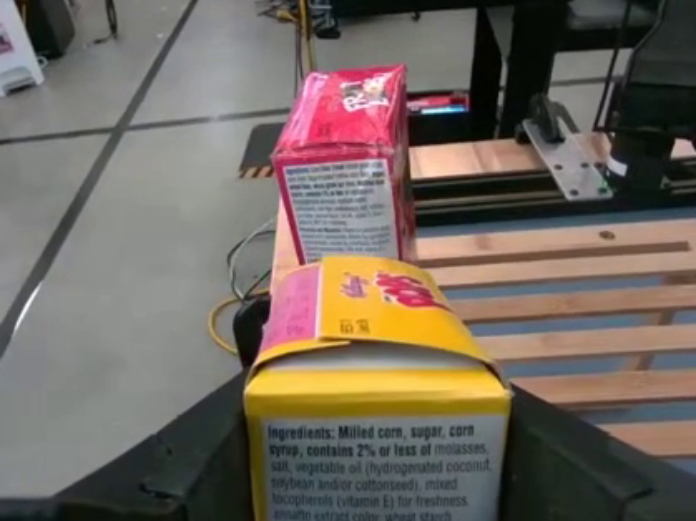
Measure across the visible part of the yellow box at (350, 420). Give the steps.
Actual size ≈ 3.9 cm
Edges: (246, 420), (507, 420)
Size in the image = 507 - 246 = 261 px
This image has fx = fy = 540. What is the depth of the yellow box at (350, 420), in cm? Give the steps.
Distance = focal length · actual size / size in the image = 540 · 3.9 / 261 = 8.1 cm
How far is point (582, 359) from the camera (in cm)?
25.5
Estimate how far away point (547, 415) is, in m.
0.081
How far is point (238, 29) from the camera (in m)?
3.874
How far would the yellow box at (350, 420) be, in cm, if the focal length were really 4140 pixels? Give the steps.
Distance = focal length · actual size / size in the image = 4140 · 3.9 / 261 = 61.9 cm
